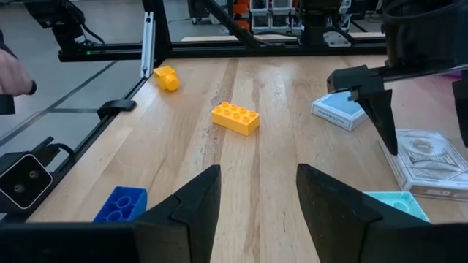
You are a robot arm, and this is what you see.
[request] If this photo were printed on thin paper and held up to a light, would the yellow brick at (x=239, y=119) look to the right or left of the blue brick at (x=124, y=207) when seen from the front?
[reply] Right
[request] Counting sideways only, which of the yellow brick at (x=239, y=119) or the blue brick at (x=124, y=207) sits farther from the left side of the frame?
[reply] The yellow brick
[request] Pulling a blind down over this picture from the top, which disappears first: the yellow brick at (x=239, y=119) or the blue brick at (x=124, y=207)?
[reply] The yellow brick
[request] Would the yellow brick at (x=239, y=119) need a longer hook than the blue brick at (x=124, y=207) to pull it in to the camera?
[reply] Yes
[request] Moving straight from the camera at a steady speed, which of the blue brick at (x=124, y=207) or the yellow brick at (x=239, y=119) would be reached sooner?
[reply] The blue brick
